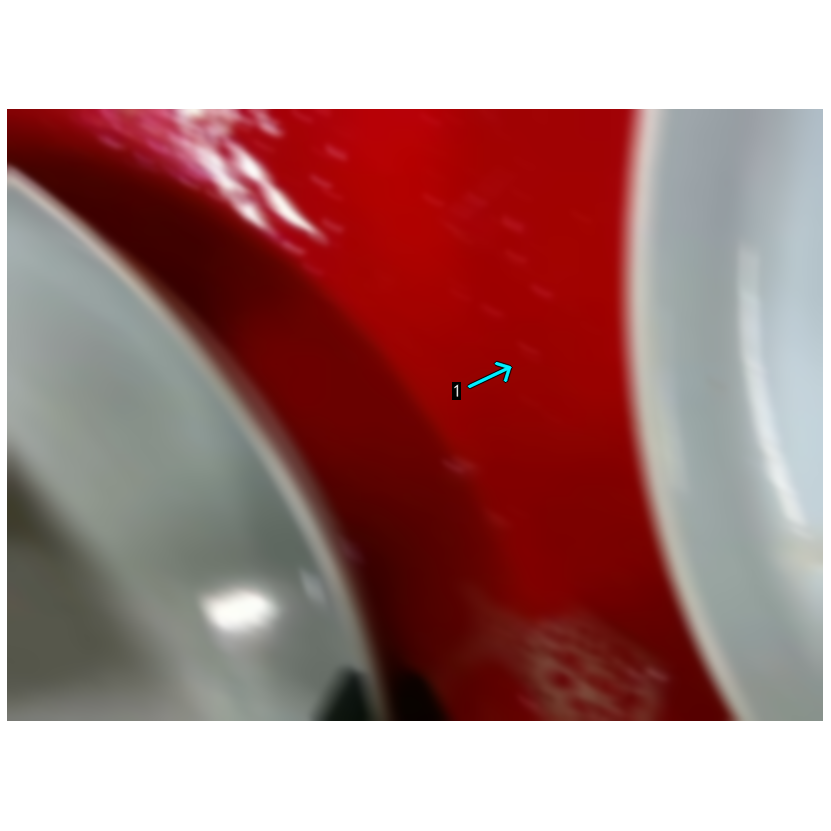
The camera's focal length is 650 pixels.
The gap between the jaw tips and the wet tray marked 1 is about 5 cm.
